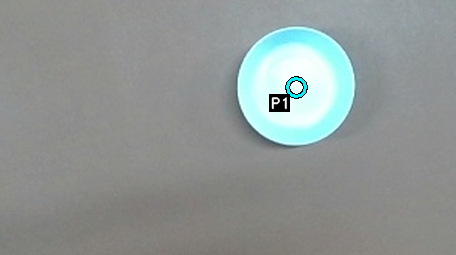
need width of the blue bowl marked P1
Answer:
12.4 cm
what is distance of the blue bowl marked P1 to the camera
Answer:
62.5 cm
